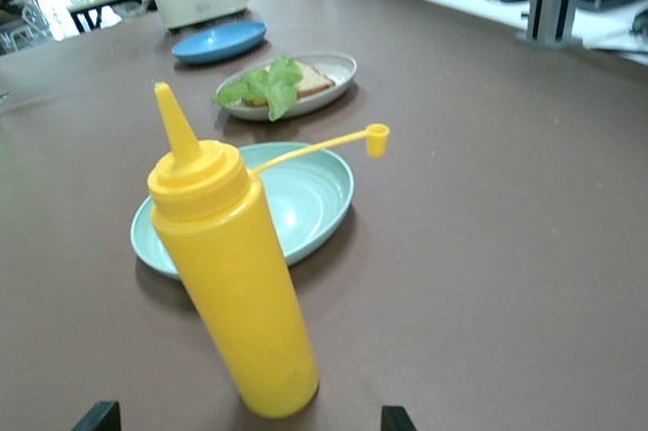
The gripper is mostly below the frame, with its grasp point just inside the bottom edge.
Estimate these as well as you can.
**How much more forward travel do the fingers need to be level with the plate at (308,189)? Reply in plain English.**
10.2in from the fingertips.

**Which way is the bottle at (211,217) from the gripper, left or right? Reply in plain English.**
I'd say left.

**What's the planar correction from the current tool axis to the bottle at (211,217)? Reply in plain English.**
It's 0.6in left and 2.9in up.

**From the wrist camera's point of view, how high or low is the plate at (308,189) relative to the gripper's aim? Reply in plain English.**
Roughly 3.5in up.

